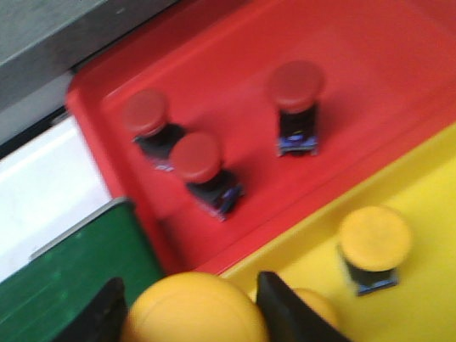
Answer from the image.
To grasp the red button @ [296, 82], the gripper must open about 3.5 cm.
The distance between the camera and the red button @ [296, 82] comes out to 28.5 cm.
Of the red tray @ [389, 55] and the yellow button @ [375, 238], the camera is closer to the yellow button.
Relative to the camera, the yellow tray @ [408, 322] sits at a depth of 27.7 cm.
